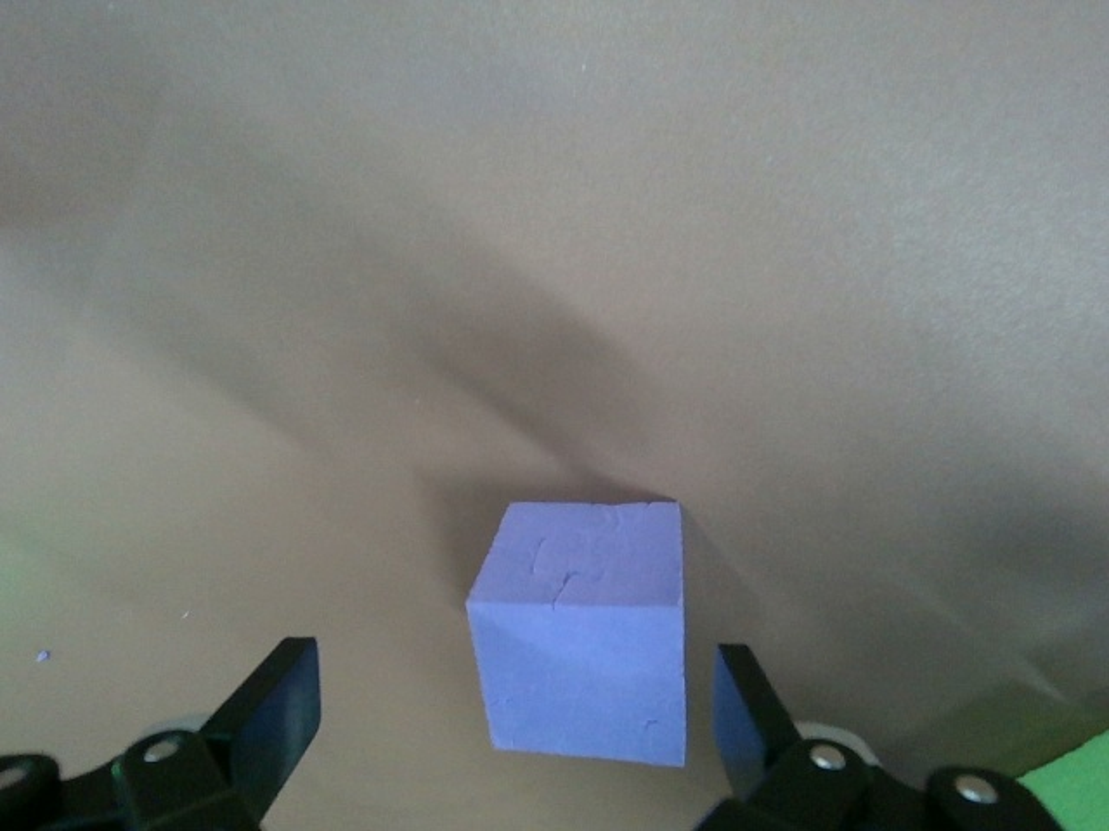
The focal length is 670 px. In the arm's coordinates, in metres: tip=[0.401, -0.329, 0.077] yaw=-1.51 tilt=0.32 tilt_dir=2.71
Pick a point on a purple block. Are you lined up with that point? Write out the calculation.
Purple block: at (576, 610)
Going straight down, the gripper lands at: (539, 603)
Gap right in the image ≈ 0.011 m
Gap up in the image ≈ 0.001 m
Image right, in the arm's axes = (cos(yaw), sin(yaw)) = (cos(-1.51), sin(-1.51)) = (0.061, -0.998)
Image up, in the arm's axes = (-sin(yaw), cos(yaw)) = (0.998, 0.061)
Move = gap right · image right + gap up · image up = 0.011 · (0.061, -0.998) + 0.001 · (0.998, 0.061) = (0.002, -0.011) m
Target = tip + move = (0.401, -0.329) + (0.002, -0.011) = (0.403, -0.340) m
Length of the move = √(0.002² + (-0.011)²) = 0.011 m
Lined up (within 0.02 m)? 0.011 < 0.02, so yes
